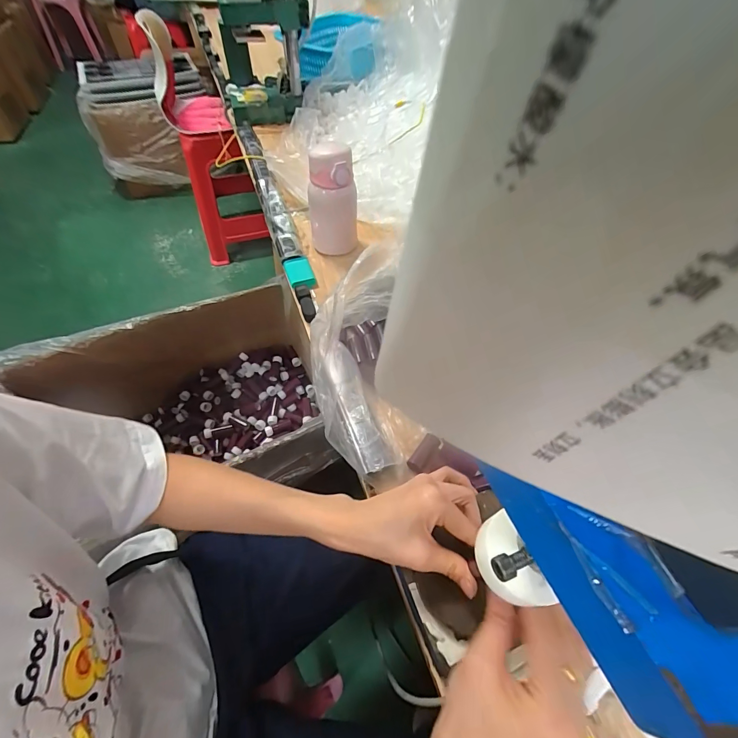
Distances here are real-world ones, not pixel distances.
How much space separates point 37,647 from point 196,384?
702mm

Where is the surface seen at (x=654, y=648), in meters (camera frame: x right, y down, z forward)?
(0.070, 0.069, 0.089)

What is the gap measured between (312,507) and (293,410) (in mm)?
530

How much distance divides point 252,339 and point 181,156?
1496 mm

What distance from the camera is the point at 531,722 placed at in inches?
7.86

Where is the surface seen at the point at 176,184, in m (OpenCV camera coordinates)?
(-1.020, -0.975, 1.909)

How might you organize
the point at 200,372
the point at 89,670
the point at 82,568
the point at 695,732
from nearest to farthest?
the point at 695,732
the point at 89,670
the point at 82,568
the point at 200,372

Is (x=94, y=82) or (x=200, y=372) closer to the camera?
(x=200, y=372)

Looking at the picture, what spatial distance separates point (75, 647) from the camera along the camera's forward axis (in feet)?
0.775

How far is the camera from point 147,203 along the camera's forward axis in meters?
1.972

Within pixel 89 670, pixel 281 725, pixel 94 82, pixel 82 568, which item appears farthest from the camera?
pixel 94 82

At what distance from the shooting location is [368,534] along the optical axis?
0.304 m

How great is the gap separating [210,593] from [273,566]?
82 millimetres

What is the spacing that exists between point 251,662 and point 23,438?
1.448ft

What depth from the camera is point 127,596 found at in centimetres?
40.6

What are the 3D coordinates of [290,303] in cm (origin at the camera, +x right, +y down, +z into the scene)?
(-17.6, -14.6, 80.4)

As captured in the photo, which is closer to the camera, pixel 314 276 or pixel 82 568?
pixel 82 568

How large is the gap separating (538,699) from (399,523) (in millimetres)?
134

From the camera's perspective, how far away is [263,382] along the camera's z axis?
85.5 cm

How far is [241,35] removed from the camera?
816mm

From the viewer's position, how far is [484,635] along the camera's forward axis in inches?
9.47

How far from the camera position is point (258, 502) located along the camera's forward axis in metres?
0.342

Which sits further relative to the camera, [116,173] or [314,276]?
[116,173]
